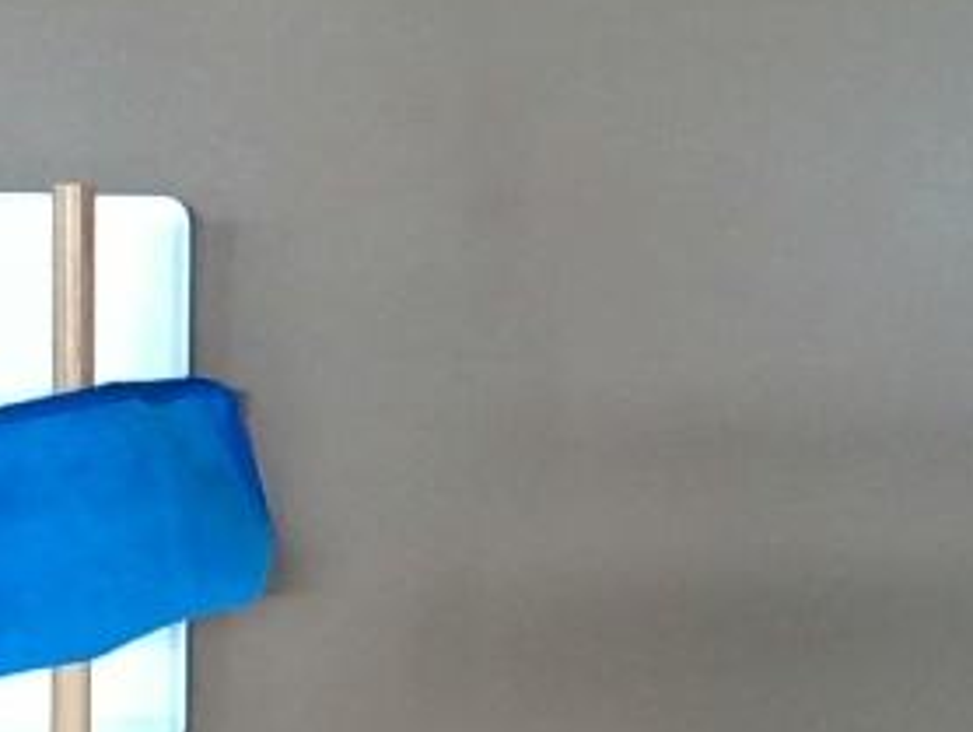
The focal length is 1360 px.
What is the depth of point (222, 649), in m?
0.60
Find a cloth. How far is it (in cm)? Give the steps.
Location: (22, 534)
Endpoints: (21, 403), (80, 659)
Apparent size = sqrt((80 - 21)**2 + (659 - 403)**2) = 263 px
Physical size ~ 9.4 cm
Depth = focal length * physical size / apparent size = 1360 * 9.4 / 263 = 48.6 cm
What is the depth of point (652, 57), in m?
0.58
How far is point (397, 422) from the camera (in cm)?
59.4
